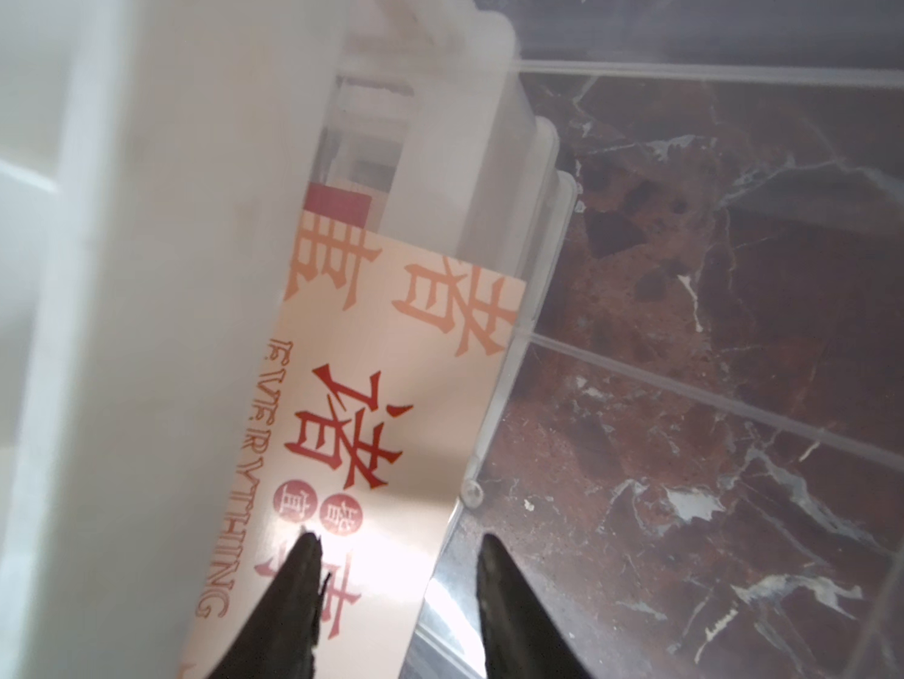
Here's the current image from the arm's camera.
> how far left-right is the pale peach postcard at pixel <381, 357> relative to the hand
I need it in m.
left by 0.004 m
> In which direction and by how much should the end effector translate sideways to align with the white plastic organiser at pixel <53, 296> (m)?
left by 0.037 m
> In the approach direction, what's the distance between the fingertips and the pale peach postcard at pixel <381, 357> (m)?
0.029 m
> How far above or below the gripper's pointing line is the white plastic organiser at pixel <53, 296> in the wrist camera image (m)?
up by 0.070 m
